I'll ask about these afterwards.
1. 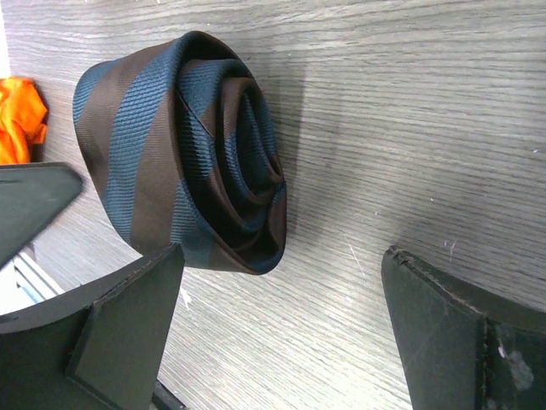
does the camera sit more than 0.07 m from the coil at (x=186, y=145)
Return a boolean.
true
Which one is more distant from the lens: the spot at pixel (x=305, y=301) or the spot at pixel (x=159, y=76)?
the spot at pixel (x=305, y=301)
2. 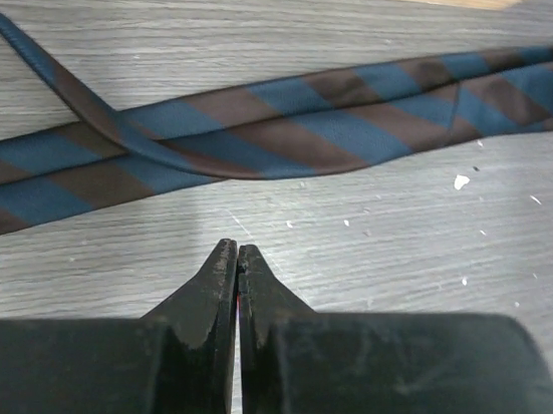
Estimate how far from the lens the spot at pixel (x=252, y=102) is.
0.214 m
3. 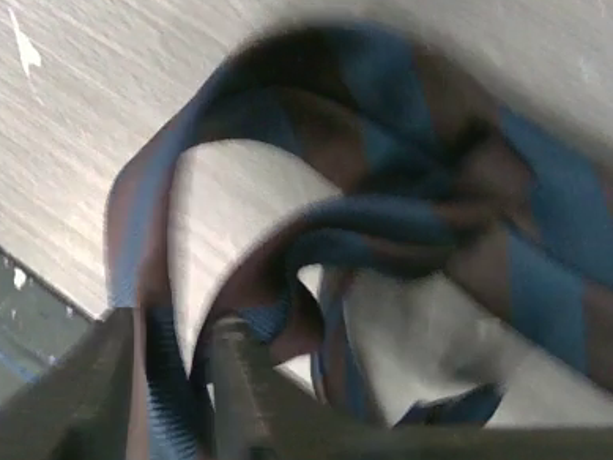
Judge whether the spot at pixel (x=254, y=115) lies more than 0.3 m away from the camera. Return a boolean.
false
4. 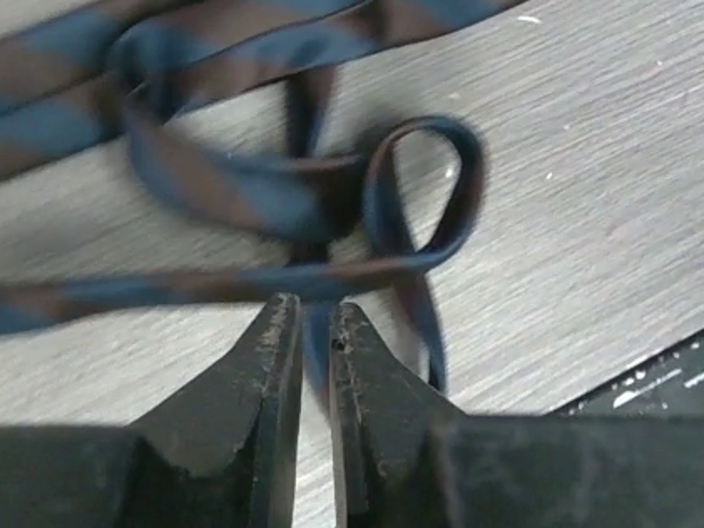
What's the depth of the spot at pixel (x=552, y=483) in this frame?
0.033 m
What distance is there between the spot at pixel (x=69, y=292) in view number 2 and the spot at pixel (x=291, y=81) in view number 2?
0.147 m
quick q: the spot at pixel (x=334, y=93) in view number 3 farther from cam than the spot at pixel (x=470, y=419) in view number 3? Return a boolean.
false
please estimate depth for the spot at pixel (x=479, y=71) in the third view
0.199 m
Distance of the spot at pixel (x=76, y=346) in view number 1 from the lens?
0.078 m
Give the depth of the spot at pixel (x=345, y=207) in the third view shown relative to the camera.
0.180 m
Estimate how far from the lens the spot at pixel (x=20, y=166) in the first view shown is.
0.150 m
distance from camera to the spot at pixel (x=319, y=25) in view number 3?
0.204 m
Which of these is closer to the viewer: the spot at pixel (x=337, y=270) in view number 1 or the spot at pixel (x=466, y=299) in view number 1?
the spot at pixel (x=466, y=299) in view number 1
